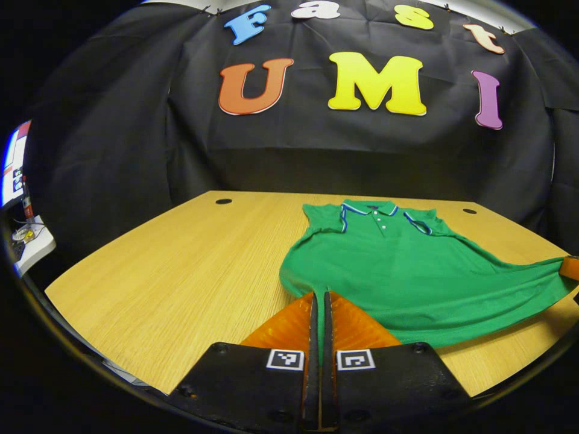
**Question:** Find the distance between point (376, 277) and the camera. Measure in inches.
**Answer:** 9.0 in

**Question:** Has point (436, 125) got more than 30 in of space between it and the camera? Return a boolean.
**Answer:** false

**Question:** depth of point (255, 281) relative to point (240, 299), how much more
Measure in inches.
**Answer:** 1.3 in

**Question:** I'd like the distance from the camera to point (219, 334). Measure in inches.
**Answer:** 6.2 in

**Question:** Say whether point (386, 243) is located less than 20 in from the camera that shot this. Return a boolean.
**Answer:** true

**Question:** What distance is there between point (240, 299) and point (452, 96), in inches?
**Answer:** 35.1 in

